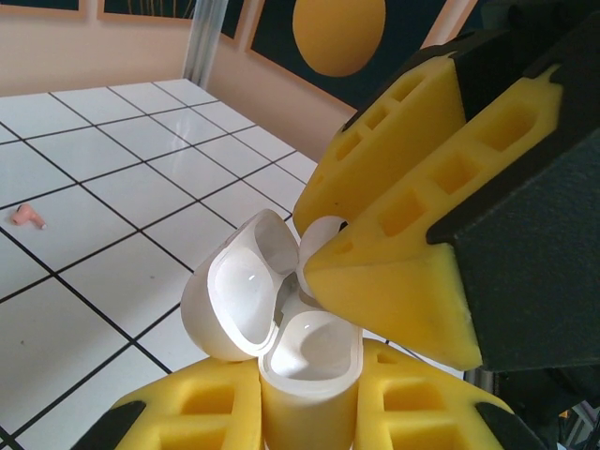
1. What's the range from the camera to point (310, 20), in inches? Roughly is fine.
Approximately 27 inches.
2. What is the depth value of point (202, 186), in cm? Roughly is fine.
About 53 centimetres.
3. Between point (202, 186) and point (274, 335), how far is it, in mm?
It comes to 470 millimetres.
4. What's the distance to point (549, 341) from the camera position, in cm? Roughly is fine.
Somewhere near 7 centimetres.
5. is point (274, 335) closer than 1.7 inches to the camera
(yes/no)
no
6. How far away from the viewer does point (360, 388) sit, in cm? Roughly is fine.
I'd say 7 centimetres.
